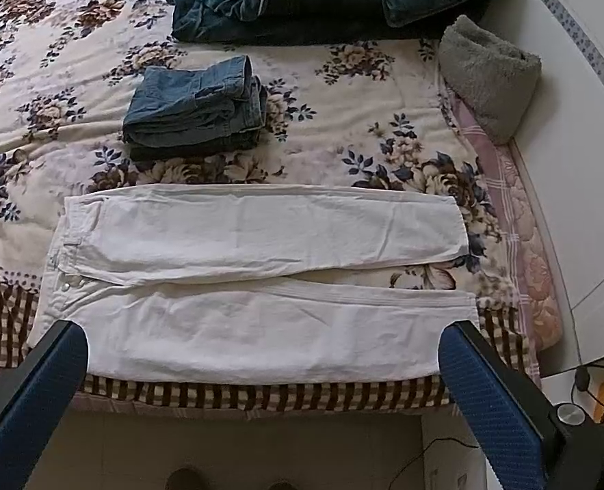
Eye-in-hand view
> Let me know the depth of point (378, 461). [millimeters]
1048 mm
> What is the Euclidean distance between point (575, 23) and point (323, 100), in millimeters?
656 mm
> Which is at a greater distance from the camera, point (281, 263) or point (323, 100)?
Point (323, 100)
> Which is nearer in depth, point (42, 303) or point (69, 137)?
Point (42, 303)
